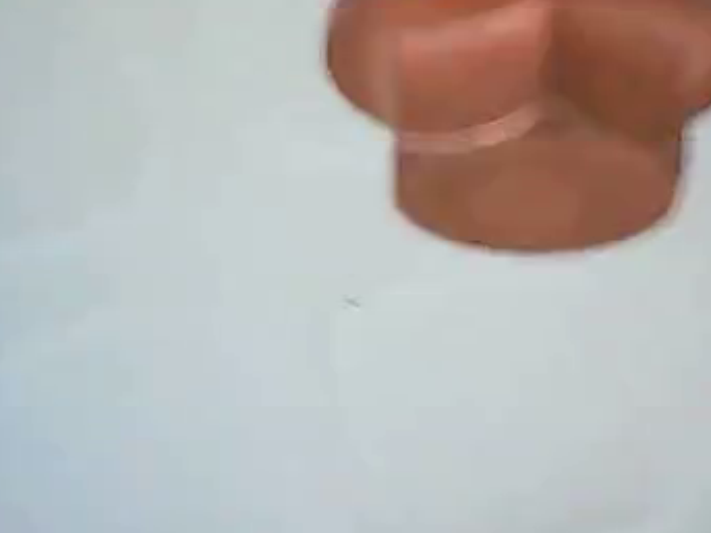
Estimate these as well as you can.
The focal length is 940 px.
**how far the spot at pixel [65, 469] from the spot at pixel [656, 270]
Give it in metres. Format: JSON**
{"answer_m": 0.22}

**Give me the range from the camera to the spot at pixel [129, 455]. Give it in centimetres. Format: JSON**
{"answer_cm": 27}

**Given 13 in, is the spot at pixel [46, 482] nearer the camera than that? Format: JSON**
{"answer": true}

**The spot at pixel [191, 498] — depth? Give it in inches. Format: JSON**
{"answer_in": 11}

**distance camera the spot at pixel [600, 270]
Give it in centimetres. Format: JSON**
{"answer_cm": 34}

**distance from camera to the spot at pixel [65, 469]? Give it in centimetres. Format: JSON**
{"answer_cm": 26}

